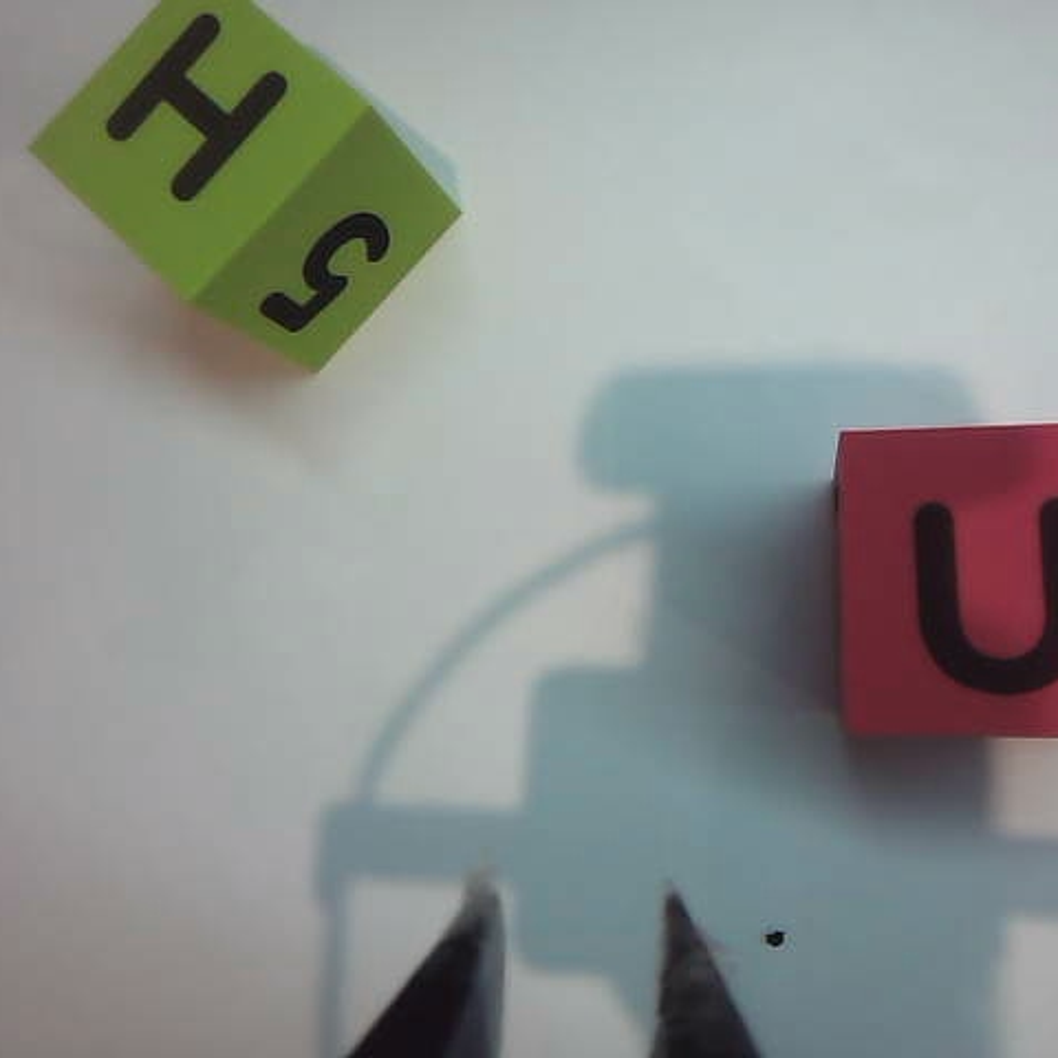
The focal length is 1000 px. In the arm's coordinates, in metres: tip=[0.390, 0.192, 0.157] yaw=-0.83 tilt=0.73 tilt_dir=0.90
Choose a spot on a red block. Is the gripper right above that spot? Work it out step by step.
Red block: pixel (1003, 552)
Where the gripper would land: (711, 798)
Error right in the image ≈ 0.052 m
Error up in the image ≈ 0.046 m
Image right, in the arm's axes = (cos(yaw), sin(yaw)) = (cos(-0.83), sin(-0.83)) = (0.675, -0.738)
Image up, in the arm's axes = (-sin(yaw), cos(yaw)) = (0.738, 0.675)
Move = error right · image right + error up · image up = 0.052 · (0.675, -0.738) + 0.046 · (0.738, 0.675) = (0.069, -0.007) m
New position = tip + move = (0.390, 0.192) + (0.069, -0.007) = (0.459, 0.185) m
Length of the move = √(0.069² + (-0.007)²) = 0.069 m
Lined up (within 0.02 m)? 0.069 ≥ 0.02, so no
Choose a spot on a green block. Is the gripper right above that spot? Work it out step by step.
Green block: pixel (245, 170)
Where the gripper would land: (711, 798)
Error right in the image ≈ -0.084 m
Error up in the image ≈ 0.117 m
Image right, in the arm's axes = (cos(yaw), sin(yaw)) = (cos(-0.83), sin(-0.83)) = (0.675, -0.738)
Image up, in the arm's axes = (-sin(yaw), cos(yaw)) = (0.738, 0.675)
Move = error right · image right + error up · image up = -0.084 · (0.675, -0.738) + 0.117 · (0.738, 0.675) = (0.030, 0.141) m
New position = tip + move = (0.390, 0.192) + (0.030, 0.141) = (0.420, 0.333) m
Length of the move = √(0.030² + 0.141²) = 0.144 m
Lined up (within 0.02 m)? 0.144 ≥ 0.02, so no
